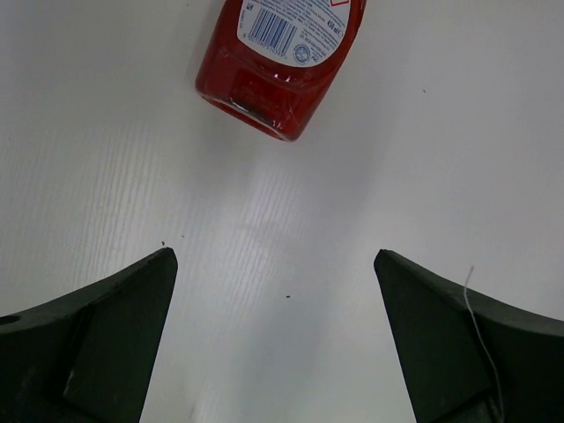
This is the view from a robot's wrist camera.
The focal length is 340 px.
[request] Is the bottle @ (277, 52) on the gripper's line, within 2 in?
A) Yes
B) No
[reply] A
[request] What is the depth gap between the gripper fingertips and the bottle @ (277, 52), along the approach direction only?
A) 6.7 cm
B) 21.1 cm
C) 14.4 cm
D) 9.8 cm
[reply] C
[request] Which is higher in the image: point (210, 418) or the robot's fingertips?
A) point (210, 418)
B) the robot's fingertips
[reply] B
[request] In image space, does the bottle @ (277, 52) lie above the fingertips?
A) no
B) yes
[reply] B
